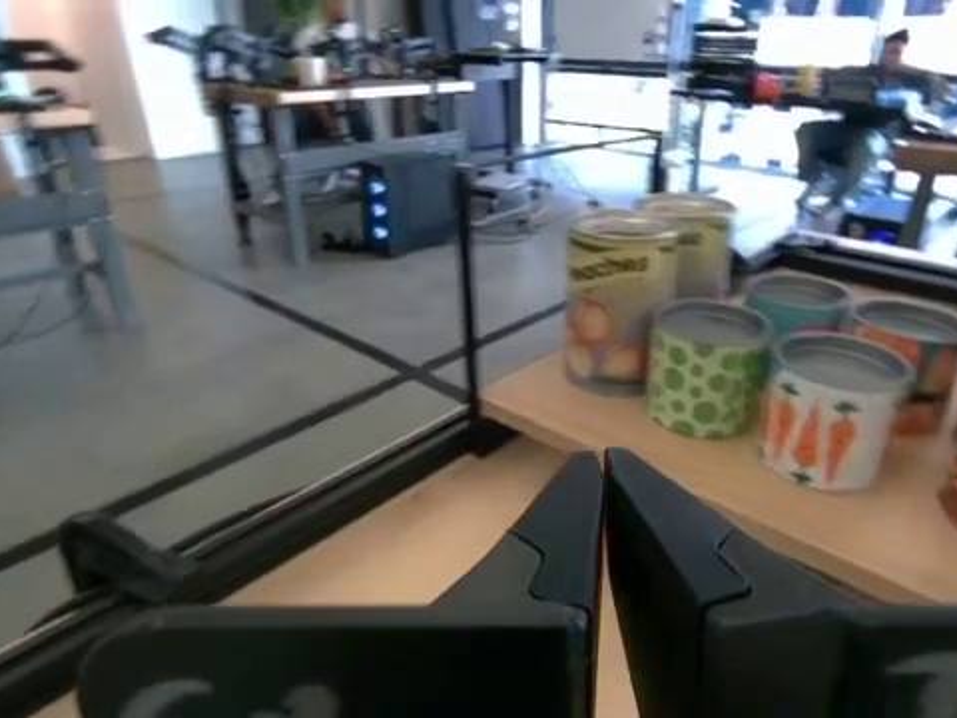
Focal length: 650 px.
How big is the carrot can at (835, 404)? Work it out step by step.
True size ≈ 8.1 cm
Edge pixels: (818, 490), (849, 335)
Apparent size = √((849 − 818)² + (490 − 335)²) = 158 px
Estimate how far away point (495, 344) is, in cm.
243.1
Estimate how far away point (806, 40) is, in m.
3.616
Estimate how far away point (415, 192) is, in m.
3.352
